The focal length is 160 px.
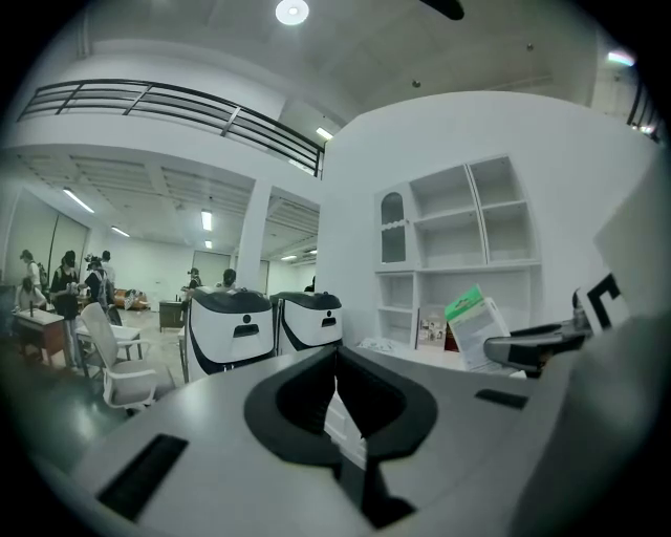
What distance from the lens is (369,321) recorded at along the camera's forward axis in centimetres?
148.1

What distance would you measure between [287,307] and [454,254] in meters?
1.387

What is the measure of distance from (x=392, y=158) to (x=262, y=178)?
1.619 metres

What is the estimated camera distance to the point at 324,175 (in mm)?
2539

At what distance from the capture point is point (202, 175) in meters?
1.549

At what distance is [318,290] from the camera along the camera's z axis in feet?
7.252

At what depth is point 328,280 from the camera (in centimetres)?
205.4

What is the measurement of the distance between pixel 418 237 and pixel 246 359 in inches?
55.71

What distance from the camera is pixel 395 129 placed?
4.739 feet

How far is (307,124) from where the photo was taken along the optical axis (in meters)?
2.965

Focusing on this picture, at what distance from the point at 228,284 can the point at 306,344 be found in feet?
5.854

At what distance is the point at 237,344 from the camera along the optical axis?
832 mm

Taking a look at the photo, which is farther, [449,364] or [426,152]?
[426,152]

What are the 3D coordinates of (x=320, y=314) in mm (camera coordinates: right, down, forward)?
(-119, 384, 1301)

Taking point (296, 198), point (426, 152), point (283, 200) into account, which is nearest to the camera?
point (426, 152)

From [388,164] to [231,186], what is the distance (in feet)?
8.274

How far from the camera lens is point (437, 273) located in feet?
3.283

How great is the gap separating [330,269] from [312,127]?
3582 mm

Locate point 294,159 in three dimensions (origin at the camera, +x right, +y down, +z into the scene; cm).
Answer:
(-68.8, -185.7, 234.9)

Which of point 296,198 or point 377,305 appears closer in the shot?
point 377,305

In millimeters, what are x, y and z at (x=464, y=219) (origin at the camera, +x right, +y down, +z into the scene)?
(847, -318, 834)

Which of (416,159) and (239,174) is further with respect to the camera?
(239,174)

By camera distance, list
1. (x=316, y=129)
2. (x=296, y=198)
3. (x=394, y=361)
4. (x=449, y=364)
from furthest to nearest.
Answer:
(x=316, y=129)
(x=296, y=198)
(x=449, y=364)
(x=394, y=361)
